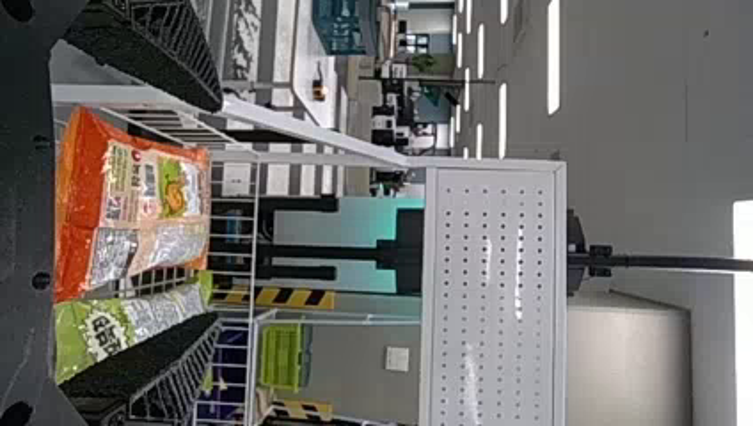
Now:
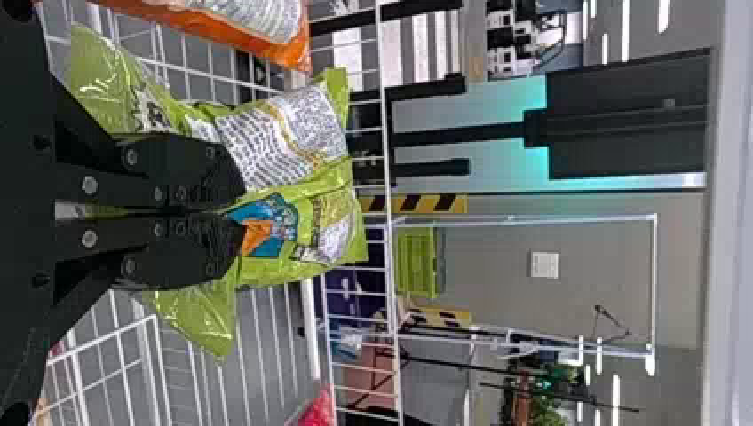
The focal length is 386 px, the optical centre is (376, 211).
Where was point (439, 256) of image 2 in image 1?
[305, 350]
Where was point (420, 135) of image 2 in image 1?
[294, 249]
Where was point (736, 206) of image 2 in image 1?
[430, 375]
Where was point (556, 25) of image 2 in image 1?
[429, 133]
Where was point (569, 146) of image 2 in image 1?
[411, 270]
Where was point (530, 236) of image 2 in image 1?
[386, 333]
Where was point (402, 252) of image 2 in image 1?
[269, 346]
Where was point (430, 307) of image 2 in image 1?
[293, 400]
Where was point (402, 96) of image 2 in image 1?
[285, 206]
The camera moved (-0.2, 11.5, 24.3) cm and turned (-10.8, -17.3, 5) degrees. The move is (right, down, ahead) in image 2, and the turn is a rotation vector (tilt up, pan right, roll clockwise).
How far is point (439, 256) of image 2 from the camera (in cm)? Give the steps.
In image 1: (305, 350)
Lens distortion: small
Corrected for the turn = (305, 350) rotated by (10.8, 17.3, -5) degrees = (432, 272)
Shift in y = 272 - 256 = 16 px
Pixels from centre = 272 - 211 = 61 px
Depth = (focal length · move down - pixels from centre · move ahead) / shift = (386 · 11.5 - 61 · 24.3) / 16 = (4439 - 1482.3) / 16 = 2956.7 / 16 = 184.8 cm
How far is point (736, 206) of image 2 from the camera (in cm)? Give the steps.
In image 1: (430, 375)
Lens distortion: small
Corrected for the turn = (430, 375) rotated by (10.8, 17.3, -5) degrees = (563, 295)
Shift in x = 563 - 736 = -173 px
Pixels from centre = 563 - 376 = 187 px
Depth = (focal length · move right - pixels from centre · move ahead) / shift = (386 · (-0.2) - 187 · 24.3) / (-173) = (-77.2 - 4544.1) / (-173) = -4621.3 / (-173) = 26.7 cm
